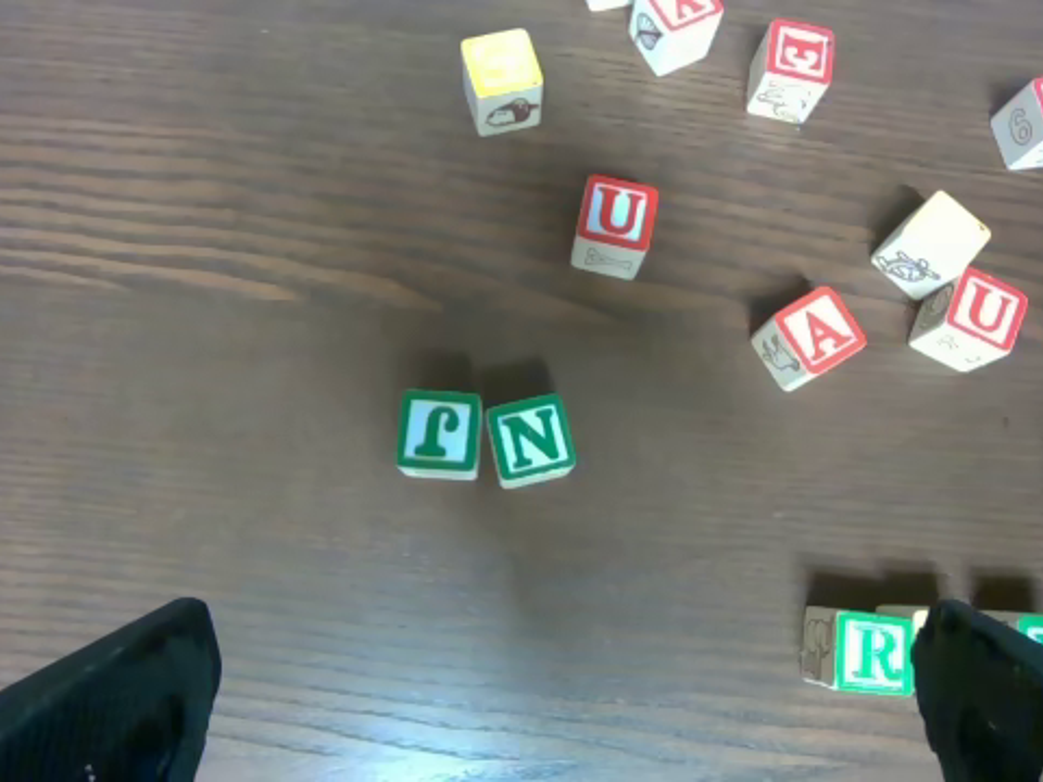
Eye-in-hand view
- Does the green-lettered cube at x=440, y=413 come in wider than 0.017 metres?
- Yep
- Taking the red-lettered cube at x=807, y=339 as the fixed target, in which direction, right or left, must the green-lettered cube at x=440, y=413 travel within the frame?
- Right
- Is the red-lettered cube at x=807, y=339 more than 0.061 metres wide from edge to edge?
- Nope
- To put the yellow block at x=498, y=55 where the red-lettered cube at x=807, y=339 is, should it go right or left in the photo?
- Right
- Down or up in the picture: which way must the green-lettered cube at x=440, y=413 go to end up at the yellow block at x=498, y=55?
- Up
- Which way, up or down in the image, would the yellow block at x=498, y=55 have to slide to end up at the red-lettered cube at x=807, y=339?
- Down
